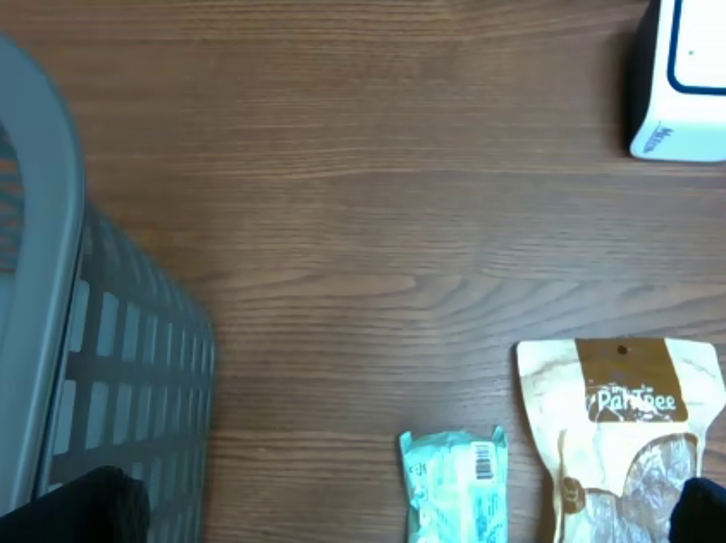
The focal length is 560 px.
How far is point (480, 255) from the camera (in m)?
0.444
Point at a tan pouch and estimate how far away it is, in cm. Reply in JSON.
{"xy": [621, 457], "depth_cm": 38.0}
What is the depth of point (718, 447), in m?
0.415
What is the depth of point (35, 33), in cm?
48.5
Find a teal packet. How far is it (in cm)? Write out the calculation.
Position in the image: (458, 519)
Opposite edges: (408, 524), (508, 518)
Size in the image = √((508 - 408)² + (524 - 518)²) = 100 px
Actual size ≈ 6.9 cm
Depth = focal length · actual size / size in the image = 560 · 6.9 / 100 = 38.6 cm
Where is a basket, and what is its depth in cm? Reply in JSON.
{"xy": [24, 337], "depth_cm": 13.1}
